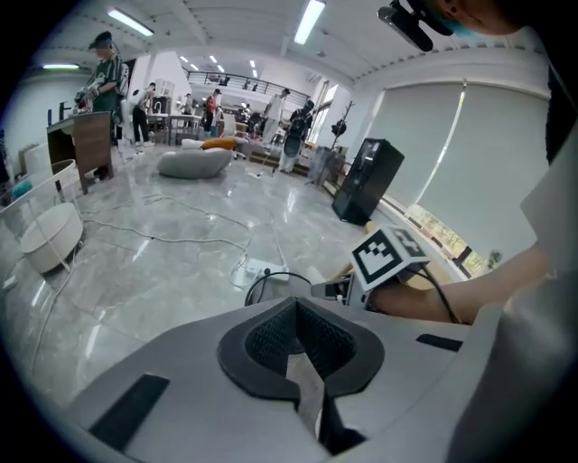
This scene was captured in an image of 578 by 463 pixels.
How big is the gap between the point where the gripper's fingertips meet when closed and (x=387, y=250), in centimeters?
10.9

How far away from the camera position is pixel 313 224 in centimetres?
132.1

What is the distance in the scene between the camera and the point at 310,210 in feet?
5.23

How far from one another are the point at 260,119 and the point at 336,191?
3460 millimetres

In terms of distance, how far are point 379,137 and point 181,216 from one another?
311.0 centimetres

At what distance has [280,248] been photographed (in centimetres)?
89.6

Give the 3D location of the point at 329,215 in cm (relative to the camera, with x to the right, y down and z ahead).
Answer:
(43.7, -18.2, 165.1)

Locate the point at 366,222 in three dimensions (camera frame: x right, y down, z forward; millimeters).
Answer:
(979, -114, 1722)

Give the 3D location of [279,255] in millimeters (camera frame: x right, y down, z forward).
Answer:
(-89, 157, 845)

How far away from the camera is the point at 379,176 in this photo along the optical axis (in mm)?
1345

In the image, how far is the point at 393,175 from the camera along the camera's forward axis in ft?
4.42

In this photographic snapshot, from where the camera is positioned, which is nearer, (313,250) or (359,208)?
(313,250)

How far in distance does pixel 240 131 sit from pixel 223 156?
197.5cm

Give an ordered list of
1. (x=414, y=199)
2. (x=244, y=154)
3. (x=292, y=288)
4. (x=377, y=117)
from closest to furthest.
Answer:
(x=292, y=288)
(x=414, y=199)
(x=377, y=117)
(x=244, y=154)

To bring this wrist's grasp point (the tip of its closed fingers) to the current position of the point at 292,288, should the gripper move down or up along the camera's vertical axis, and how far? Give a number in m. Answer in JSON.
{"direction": "down", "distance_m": 0.251}

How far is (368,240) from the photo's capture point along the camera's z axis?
164 millimetres

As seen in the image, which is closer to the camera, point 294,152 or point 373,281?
point 373,281

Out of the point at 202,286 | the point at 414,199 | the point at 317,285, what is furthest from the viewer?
the point at 414,199

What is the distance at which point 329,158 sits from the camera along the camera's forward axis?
227.1 centimetres

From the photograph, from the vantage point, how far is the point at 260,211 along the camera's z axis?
119.6 cm

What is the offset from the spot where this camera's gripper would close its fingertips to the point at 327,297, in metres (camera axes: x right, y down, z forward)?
(0.047, 0.057, 0.096)

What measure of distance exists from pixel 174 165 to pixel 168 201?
50.8 centimetres

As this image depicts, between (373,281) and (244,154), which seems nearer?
(373,281)

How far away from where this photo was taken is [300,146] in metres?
2.45

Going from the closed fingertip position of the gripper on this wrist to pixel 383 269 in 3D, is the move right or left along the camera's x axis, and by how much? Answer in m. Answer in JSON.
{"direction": "right", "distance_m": 0.094}

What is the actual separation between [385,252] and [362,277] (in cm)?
4.0

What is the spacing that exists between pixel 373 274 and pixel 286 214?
119.3cm
